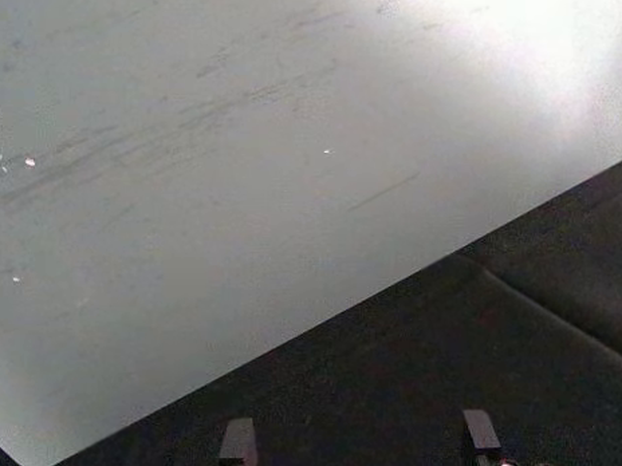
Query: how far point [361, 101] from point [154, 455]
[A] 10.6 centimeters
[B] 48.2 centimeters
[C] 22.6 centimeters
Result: B
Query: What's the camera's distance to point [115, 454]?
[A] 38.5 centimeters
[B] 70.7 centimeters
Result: A
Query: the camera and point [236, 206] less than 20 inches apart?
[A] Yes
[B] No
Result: B
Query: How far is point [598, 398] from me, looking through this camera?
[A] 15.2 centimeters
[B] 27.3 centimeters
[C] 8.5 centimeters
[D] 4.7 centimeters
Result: B
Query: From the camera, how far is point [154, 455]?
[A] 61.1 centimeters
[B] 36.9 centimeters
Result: B
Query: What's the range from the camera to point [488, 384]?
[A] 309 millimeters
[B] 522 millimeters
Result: A
